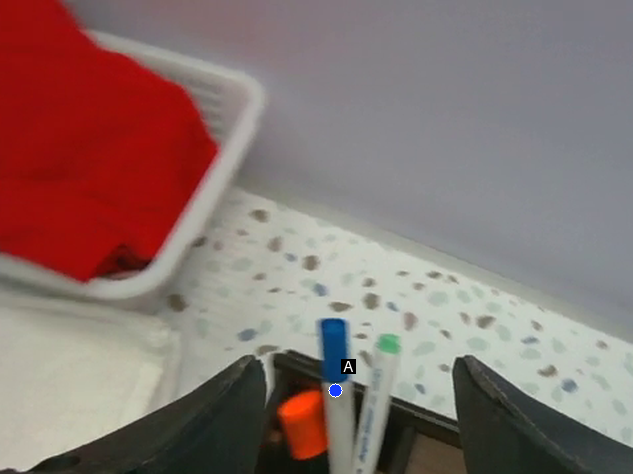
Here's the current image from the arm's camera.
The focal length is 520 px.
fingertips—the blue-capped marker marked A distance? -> 4.8 inches, roughly.
